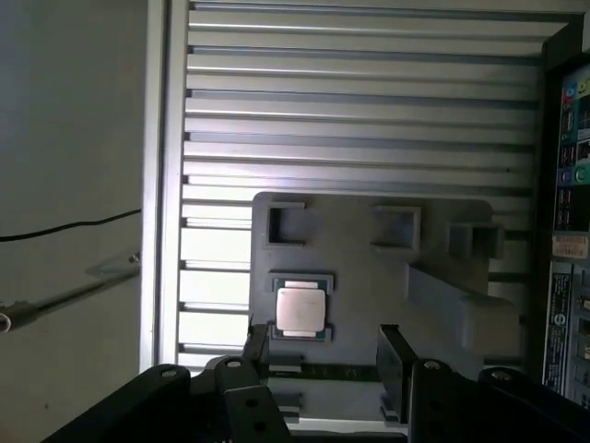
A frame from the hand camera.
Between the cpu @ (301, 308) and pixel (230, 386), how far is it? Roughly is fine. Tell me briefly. Just about 222 mm.
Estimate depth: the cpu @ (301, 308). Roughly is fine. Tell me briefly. Around 318 mm.
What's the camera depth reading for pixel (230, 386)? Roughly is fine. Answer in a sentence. I'd estimate 99 mm.
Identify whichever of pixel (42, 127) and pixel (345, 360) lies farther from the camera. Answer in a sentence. Pixel (42, 127) is the farther one.
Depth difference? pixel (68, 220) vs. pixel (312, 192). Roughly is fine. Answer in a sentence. It's 847 mm farther away.
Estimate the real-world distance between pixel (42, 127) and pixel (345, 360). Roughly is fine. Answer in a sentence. The distance is about 1290 mm.
